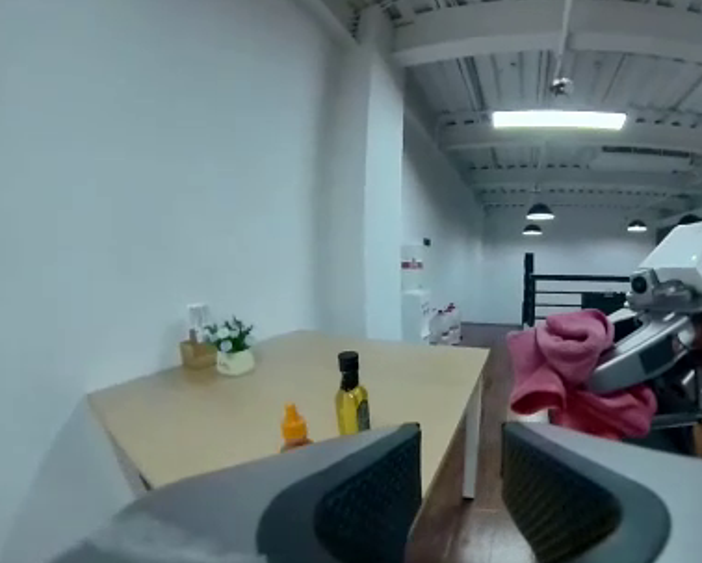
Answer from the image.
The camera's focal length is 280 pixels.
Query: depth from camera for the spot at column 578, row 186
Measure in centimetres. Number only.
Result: 329.2
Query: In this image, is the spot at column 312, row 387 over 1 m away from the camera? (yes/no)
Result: No
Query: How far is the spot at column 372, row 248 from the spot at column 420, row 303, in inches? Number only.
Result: 33.2
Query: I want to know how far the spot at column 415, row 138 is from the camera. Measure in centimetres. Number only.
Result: 281.3
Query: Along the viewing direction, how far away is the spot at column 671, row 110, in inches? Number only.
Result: 54.7
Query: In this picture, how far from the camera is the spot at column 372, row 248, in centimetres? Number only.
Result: 170.0
